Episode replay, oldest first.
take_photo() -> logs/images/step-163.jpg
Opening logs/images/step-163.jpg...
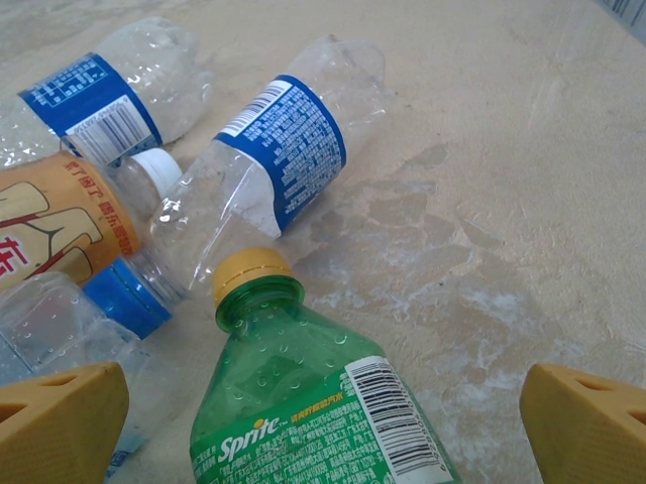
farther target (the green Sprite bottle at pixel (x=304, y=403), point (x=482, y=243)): point (x=482, y=243)
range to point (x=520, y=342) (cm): 15.2
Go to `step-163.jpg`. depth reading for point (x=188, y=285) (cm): 14.9
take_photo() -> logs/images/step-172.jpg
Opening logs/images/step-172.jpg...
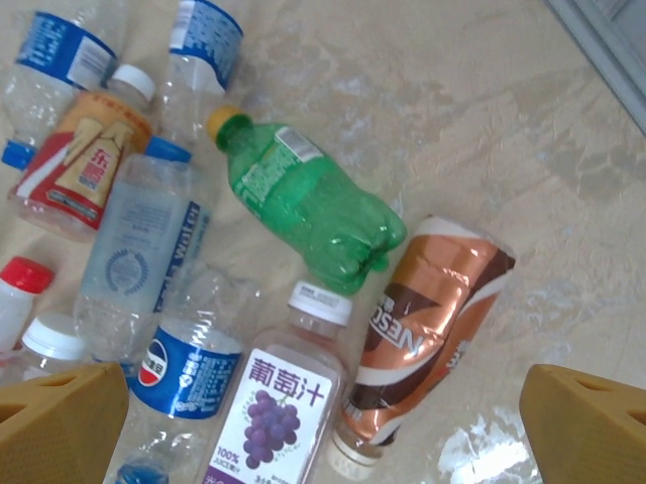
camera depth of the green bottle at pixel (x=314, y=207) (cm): 23.0
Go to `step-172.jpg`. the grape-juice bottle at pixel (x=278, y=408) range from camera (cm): 23.6
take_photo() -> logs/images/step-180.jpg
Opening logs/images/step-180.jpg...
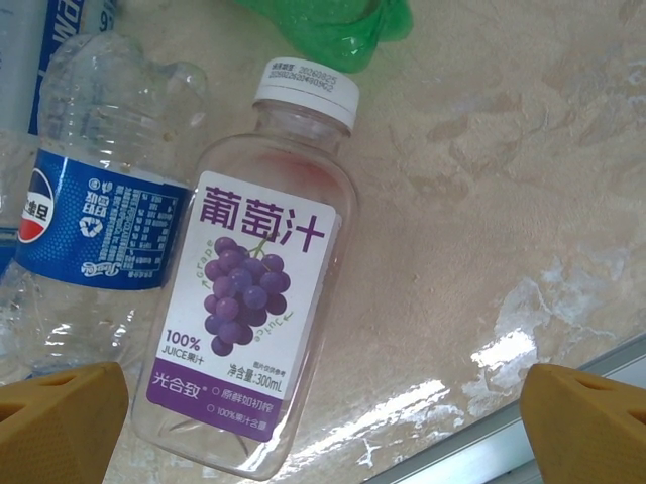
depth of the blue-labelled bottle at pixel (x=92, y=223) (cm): 13.5
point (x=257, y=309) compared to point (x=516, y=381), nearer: point (x=257, y=309)
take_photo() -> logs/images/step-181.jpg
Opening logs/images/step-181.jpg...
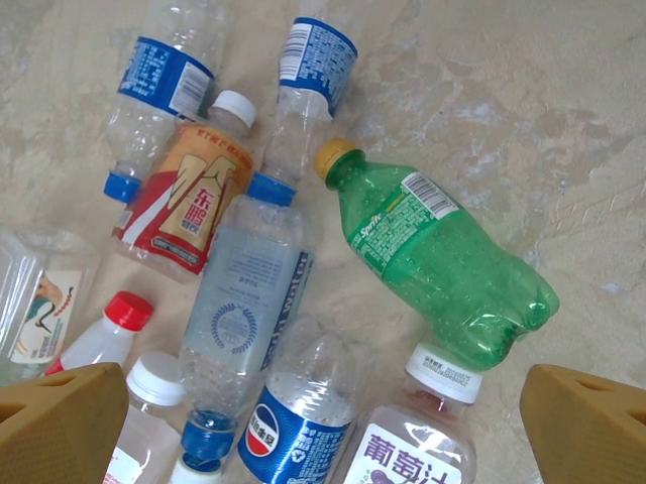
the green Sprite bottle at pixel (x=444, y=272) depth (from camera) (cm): 19.8
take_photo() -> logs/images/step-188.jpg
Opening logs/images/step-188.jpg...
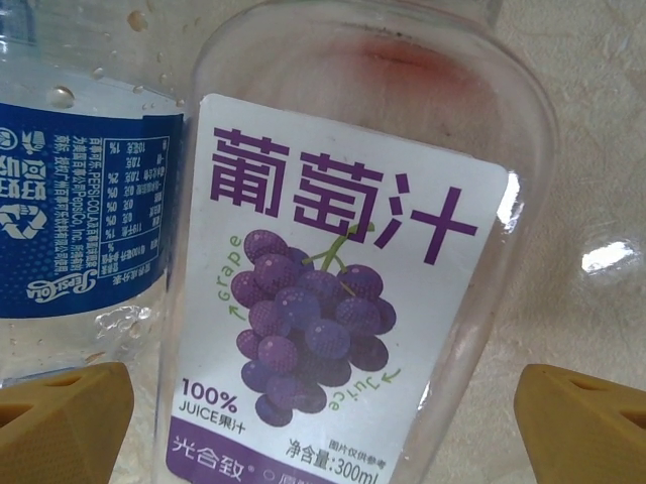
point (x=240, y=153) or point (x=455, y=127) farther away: point (x=455, y=127)
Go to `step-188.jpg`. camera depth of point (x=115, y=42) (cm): 11.4
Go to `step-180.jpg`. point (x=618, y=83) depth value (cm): 16.9
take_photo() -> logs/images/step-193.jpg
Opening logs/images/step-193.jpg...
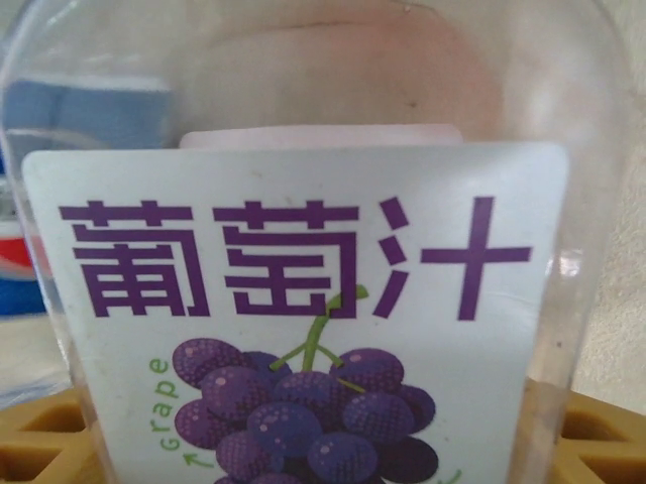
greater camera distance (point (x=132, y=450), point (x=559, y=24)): point (x=559, y=24)
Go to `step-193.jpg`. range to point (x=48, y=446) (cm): 5.8
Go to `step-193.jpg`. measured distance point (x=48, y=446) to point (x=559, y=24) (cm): 12.5
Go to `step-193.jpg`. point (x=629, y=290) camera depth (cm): 10.2
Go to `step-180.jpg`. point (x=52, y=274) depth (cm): 13.6
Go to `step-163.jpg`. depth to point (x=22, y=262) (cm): 14.1
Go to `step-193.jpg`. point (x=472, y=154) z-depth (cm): 4.6
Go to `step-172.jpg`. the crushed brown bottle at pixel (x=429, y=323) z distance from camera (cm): 21.3
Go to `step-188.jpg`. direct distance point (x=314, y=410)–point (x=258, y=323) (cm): 2.2
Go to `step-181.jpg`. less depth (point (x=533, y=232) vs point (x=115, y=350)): point (x=533, y=232)
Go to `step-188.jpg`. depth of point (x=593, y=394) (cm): 7.4
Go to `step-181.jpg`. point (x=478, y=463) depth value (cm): 23.9
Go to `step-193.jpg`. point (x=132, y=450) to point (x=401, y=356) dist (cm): 4.1
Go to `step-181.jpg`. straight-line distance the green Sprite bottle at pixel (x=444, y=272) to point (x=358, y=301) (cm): 8.3
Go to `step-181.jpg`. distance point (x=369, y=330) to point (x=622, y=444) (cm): 20.4
